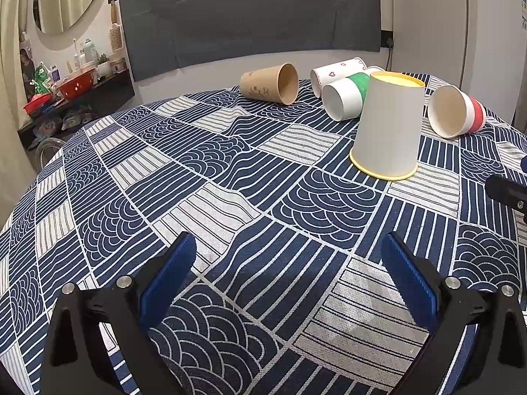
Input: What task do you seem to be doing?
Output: Picking up or stacking cups
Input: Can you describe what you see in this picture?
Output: Your gripper's open fingers are over a table covered with a blue-and-white patterned cloth, where several cups lie on their sides around a tall white tapered object with yellow edges.
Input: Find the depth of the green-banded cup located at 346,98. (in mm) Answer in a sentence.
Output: Along the camera's viewing axis, the green-banded cup located at 346,98 is 280 mm out.
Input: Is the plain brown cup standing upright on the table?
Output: No, the plain brown cup is lying on its side.
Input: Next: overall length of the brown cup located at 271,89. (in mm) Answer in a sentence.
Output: The physical length of the brown cup located at 271,89 comes to roughly 103 mm.
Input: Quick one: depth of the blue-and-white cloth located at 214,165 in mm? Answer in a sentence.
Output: From the viewpoint of this photo, the blue-and-white cloth located at 214,165 is 240 mm away.
